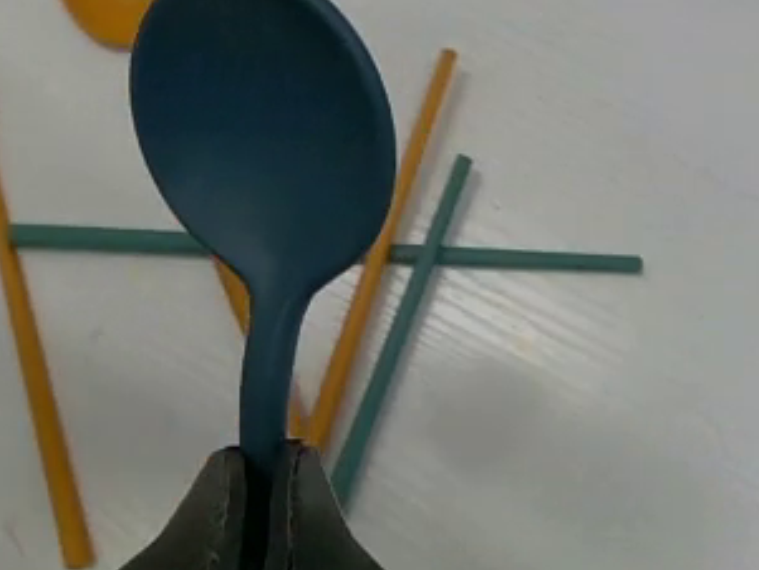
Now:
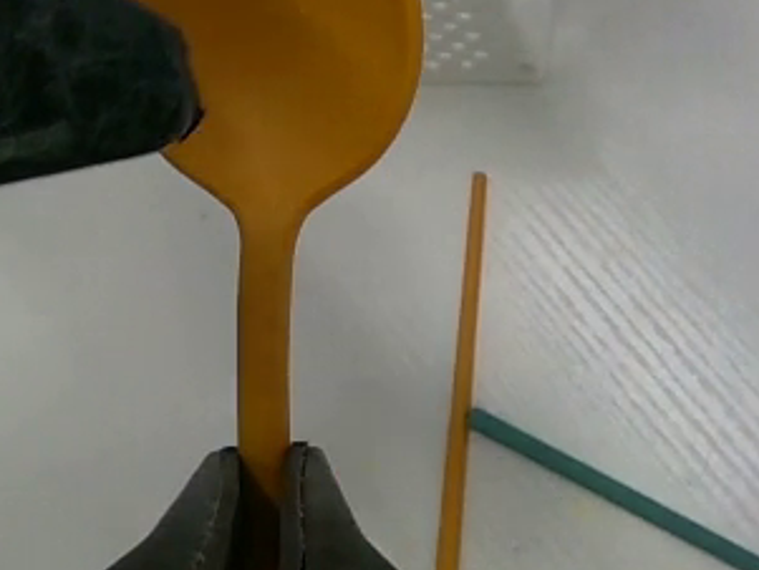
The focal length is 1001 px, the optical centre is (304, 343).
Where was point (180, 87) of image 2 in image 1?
moved
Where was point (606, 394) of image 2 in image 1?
[123, 161]
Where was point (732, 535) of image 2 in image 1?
hidden
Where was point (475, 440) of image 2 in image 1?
[25, 256]
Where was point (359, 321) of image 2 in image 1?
out of view
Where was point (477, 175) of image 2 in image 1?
out of view
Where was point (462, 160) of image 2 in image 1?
out of view
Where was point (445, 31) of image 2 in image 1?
out of view
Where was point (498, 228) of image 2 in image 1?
out of view
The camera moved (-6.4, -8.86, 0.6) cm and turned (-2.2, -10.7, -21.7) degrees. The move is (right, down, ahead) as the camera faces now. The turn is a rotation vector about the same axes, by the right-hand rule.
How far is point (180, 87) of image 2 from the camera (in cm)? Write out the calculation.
Same point in image 1: it moved, so can't triangulate
Depth by eye ≈ 9.6 cm
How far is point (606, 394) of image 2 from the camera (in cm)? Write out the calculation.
Same point in image 1: (123, 161)
Lens distortion: small
Corrected for the turn = (123, 161) rotated by (2.2, 10.7, 21.7) degrees = (394, 105)
Disparity in y = 105 - 394 = -289 px
Pixels from centre = 105 - 343 = -238 px
Depth = (focal length · move down - pixels from centre · move ahead) / disparity = (1001 · (-8.86) - (-238) · 0.6) / (-289) = (-8868.86 - (-142.8)) / (-289) = -8726.06 / (-289) = 30.2 cm
